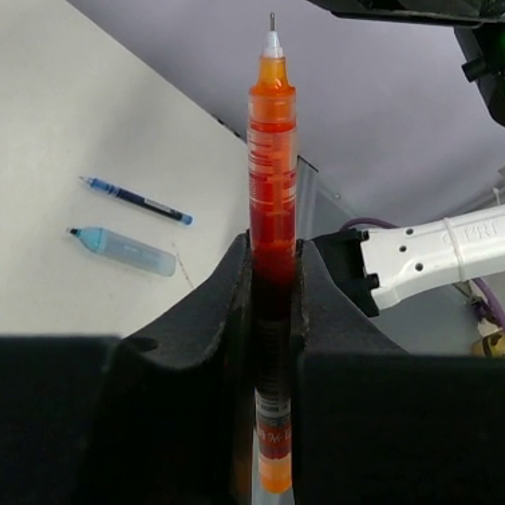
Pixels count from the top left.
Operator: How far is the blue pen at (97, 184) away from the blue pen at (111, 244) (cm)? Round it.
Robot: 7 cm.
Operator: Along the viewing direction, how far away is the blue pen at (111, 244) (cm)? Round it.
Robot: 47 cm.
